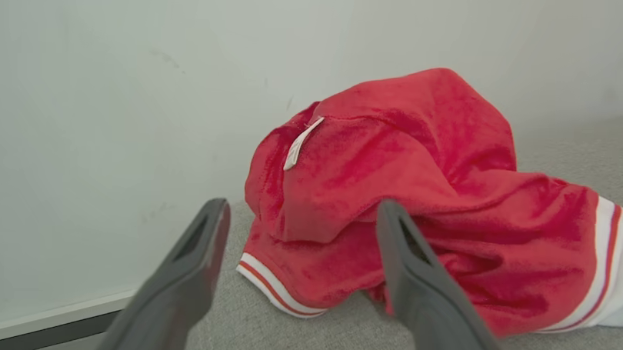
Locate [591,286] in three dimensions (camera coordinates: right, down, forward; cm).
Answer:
(12.2, 4.9, 15.9)

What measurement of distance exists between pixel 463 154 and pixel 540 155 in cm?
18.3

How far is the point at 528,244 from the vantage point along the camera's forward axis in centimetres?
17.2

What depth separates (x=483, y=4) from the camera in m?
0.60

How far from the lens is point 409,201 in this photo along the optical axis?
0.17 meters

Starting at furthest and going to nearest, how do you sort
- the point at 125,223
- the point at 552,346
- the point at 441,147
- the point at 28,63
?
the point at 125,223 > the point at 28,63 > the point at 441,147 > the point at 552,346

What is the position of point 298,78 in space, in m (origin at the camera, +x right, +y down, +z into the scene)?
(-0.019, -0.141, 0.554)

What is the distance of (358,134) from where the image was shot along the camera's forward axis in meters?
0.19

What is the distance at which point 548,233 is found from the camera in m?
0.18

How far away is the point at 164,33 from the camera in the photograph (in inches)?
18.56

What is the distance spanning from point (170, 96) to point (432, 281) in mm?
495

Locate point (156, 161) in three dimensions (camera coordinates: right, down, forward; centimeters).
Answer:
(-22.2, -2.0, 53.4)

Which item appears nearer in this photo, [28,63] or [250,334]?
[250,334]

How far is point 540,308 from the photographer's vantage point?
16.0 cm

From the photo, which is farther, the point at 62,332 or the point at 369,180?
the point at 62,332

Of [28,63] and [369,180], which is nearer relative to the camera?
[369,180]

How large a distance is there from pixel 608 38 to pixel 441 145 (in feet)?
2.48

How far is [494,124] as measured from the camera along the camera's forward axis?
21.2cm

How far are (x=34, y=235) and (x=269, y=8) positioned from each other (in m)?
0.46

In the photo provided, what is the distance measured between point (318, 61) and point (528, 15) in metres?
0.38

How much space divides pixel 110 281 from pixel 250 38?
438 millimetres

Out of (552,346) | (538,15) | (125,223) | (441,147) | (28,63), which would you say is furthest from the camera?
(538,15)

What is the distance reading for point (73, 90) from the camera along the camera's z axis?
1.516ft
